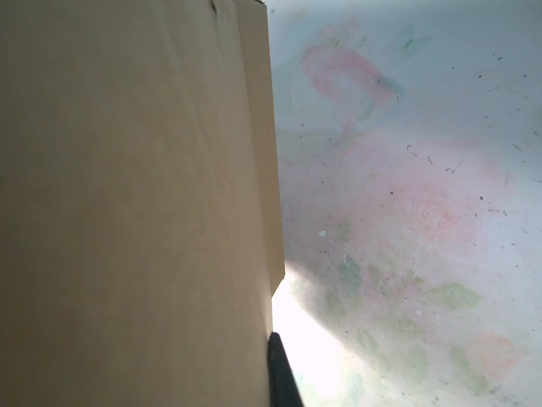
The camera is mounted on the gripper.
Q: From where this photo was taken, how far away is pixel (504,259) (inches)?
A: 10.7 inches.
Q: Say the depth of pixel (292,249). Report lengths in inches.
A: 14.2 inches.
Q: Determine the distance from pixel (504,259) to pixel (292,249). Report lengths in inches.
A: 9.9 inches.
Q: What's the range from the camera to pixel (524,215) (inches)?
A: 10.7 inches.
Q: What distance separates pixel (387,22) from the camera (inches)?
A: 14.5 inches.
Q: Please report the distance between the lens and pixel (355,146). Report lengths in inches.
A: 13.9 inches.
